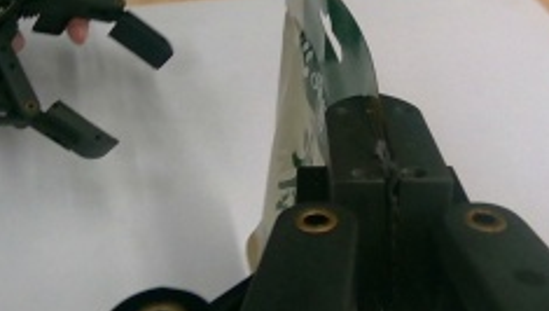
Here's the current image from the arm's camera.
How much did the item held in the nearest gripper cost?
The photo can't tell us what it cost.
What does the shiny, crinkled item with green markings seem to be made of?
Thin, flexible plastic film
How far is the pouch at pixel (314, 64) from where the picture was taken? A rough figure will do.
15 centimeters or so.
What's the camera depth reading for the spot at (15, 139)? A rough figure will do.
It's 34 centimeters away.
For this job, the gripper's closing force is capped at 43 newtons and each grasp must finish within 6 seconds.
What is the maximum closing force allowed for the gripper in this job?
43 newtons
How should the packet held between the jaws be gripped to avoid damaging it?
Gently, without tearing it
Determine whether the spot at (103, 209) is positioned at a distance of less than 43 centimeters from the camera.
Yes
